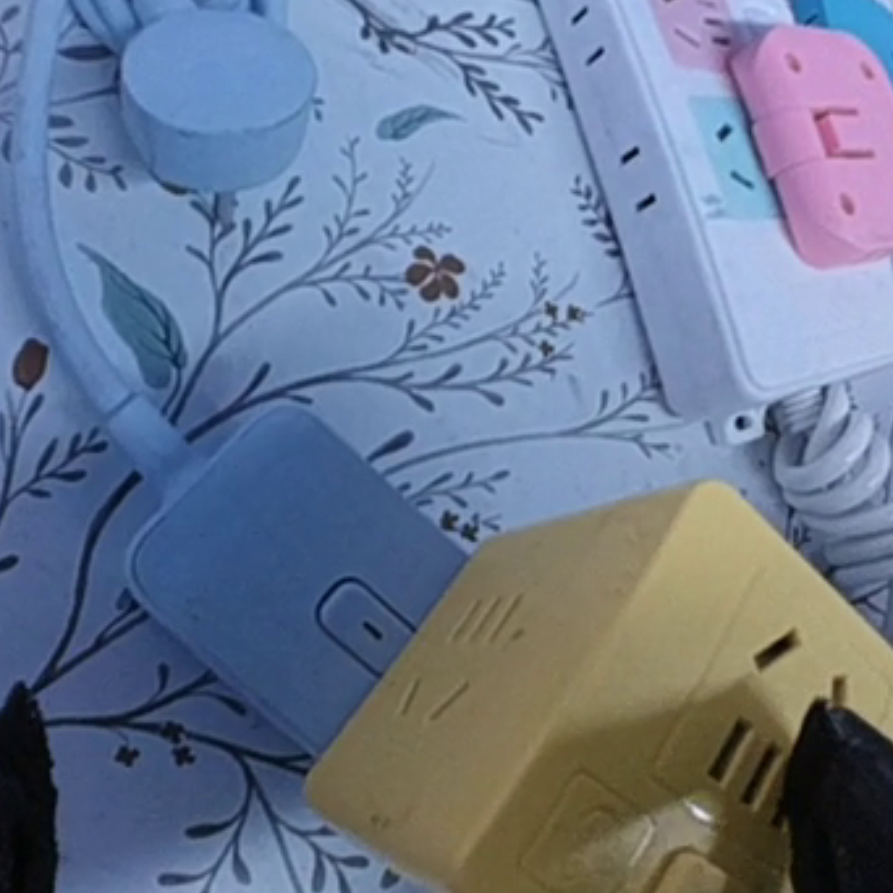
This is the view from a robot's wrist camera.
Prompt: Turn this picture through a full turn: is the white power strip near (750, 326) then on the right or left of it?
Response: Right

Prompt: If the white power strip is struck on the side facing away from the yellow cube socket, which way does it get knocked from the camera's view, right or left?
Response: Left

